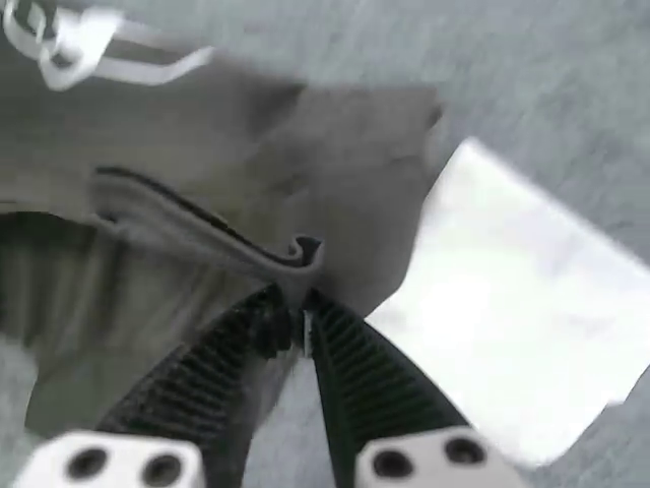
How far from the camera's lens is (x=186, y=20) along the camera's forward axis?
235 millimetres

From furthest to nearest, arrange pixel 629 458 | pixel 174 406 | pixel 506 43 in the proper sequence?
pixel 629 458 → pixel 506 43 → pixel 174 406

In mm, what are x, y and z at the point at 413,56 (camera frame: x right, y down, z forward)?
(52, -99, 252)

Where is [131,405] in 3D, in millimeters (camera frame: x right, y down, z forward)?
(-35, 31, 87)

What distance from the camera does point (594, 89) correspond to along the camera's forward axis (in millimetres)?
269

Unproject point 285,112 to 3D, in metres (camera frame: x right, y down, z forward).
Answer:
(-0.017, -0.066, 0.240)

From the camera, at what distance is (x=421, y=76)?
25.4cm

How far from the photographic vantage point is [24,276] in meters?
0.237

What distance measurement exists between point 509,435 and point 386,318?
4.15 inches

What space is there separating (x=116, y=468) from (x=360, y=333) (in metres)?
0.061

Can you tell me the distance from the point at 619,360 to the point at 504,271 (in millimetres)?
94

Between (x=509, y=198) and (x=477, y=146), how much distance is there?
0.034 m

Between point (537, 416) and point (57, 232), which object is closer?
point (57, 232)

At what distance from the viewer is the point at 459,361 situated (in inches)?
10.51

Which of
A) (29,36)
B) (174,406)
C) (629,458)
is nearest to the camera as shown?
(174,406)

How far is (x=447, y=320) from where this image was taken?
0.863ft

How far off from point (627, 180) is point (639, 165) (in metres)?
0.012

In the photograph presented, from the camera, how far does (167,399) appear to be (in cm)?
8.9

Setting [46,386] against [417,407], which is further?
[46,386]

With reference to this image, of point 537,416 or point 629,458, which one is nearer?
point 537,416

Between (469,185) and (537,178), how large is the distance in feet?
0.160

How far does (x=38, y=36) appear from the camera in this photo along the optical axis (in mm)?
221

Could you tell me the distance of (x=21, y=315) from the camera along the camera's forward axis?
240mm
